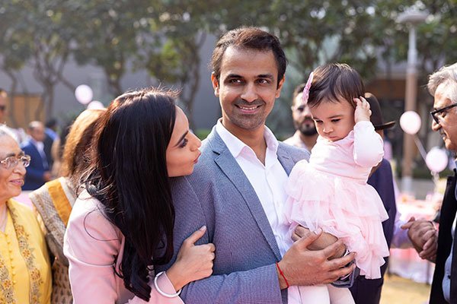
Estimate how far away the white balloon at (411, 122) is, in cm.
550.0
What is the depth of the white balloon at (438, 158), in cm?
635.5
